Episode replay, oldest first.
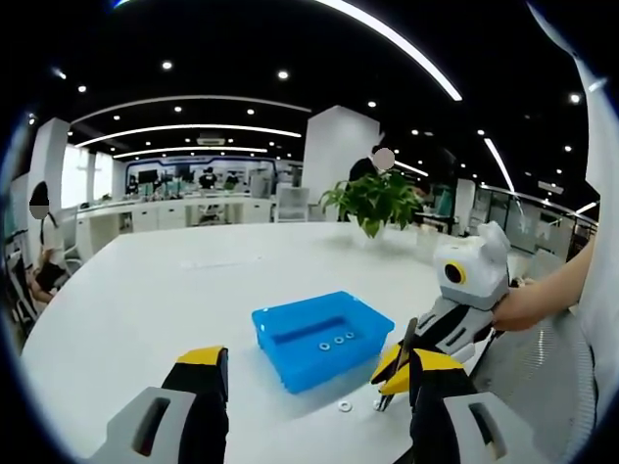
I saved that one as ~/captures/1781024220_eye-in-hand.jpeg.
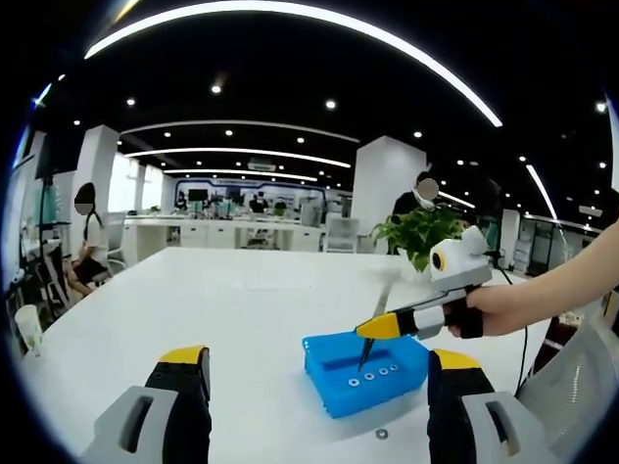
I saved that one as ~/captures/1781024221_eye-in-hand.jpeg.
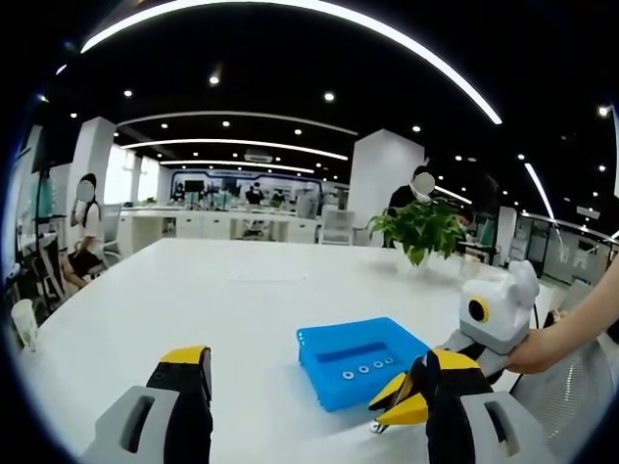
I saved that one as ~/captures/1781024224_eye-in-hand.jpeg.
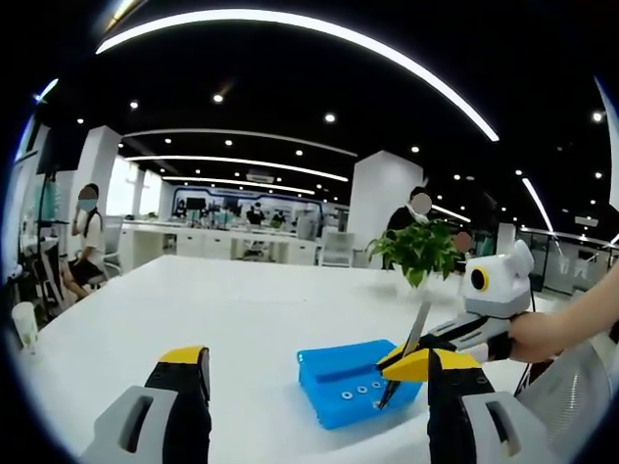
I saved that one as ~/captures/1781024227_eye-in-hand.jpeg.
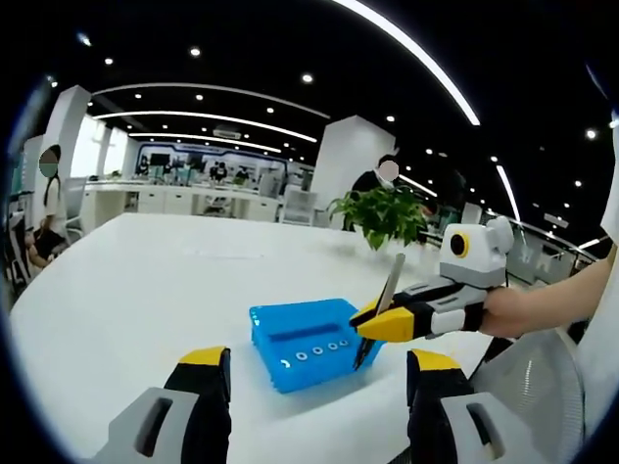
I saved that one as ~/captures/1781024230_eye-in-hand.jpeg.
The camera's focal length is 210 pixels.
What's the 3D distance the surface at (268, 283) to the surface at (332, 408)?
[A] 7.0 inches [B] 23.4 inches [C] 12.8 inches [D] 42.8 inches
[C]
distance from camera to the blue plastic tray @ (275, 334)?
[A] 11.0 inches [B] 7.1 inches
[A]
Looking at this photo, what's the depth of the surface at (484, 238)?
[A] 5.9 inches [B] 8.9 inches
[A]
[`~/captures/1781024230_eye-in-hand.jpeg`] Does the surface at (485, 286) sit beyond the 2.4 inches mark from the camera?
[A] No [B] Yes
[B]
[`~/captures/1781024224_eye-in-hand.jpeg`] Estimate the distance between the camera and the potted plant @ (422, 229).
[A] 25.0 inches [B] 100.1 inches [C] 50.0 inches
[A]
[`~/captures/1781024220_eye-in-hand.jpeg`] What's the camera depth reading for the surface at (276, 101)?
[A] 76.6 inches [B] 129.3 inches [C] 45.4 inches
[B]
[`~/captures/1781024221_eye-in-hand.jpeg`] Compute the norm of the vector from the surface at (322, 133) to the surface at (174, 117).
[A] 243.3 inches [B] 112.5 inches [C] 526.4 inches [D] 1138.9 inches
[B]
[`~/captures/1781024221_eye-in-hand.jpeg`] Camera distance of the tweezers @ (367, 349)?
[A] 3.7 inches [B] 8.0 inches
[B]
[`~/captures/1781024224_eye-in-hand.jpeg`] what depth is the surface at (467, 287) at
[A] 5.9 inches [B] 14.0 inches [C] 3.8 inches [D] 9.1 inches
[A]
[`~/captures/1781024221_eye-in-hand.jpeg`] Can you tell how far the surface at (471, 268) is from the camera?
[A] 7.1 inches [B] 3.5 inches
[A]
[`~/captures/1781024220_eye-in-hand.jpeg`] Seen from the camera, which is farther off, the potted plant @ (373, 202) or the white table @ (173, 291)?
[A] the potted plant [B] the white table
[A]
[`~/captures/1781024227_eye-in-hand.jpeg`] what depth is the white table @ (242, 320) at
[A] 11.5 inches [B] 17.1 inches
[B]
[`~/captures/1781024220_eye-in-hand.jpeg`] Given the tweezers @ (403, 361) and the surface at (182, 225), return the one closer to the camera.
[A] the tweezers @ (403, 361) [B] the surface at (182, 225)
[A]
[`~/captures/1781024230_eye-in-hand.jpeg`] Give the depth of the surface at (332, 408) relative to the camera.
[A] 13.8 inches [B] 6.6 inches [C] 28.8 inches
[B]
